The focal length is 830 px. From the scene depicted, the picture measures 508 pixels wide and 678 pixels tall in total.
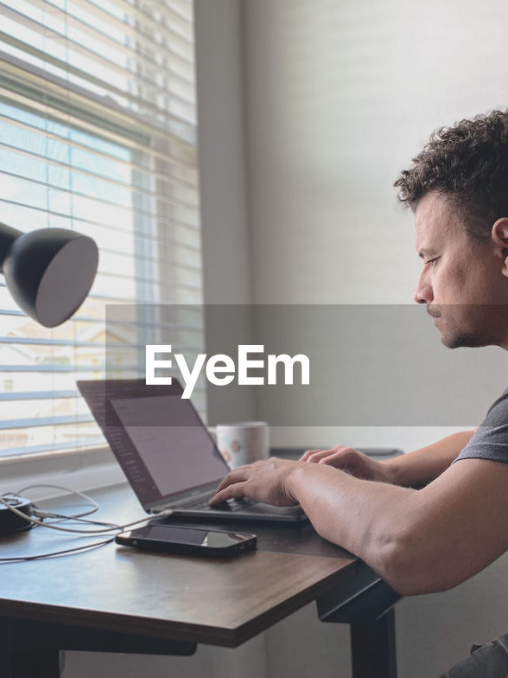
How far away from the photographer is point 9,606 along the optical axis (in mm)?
873

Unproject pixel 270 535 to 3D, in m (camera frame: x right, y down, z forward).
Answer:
(0.02, 0.29, 1.23)

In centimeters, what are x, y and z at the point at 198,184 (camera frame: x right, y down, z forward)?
(-15, -42, 226)

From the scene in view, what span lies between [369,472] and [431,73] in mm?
1193

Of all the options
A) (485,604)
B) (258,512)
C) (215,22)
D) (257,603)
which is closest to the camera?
(257,603)

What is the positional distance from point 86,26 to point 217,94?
0.56 metres

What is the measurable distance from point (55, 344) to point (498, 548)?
1107 millimetres

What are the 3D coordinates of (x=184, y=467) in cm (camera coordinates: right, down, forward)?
(-13, 24, 153)

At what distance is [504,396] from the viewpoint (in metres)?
0.99

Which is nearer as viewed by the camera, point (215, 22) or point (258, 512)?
point (258, 512)

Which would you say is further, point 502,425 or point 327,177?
point 327,177

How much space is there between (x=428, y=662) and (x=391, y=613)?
0.37m

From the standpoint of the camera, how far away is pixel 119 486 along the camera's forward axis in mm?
1847

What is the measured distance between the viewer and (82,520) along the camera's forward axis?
135 centimetres

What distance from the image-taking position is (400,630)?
2114 millimetres

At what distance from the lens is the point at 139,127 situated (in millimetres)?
2073

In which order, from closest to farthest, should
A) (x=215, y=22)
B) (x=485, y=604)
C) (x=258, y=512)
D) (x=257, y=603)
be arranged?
(x=257, y=603), (x=258, y=512), (x=485, y=604), (x=215, y=22)

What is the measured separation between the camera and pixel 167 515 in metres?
1.31

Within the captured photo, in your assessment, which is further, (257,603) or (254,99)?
(254,99)

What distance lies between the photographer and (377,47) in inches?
88.6

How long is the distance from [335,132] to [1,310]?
1126mm

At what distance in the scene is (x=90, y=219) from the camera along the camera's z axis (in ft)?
6.22

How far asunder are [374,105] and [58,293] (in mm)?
1302
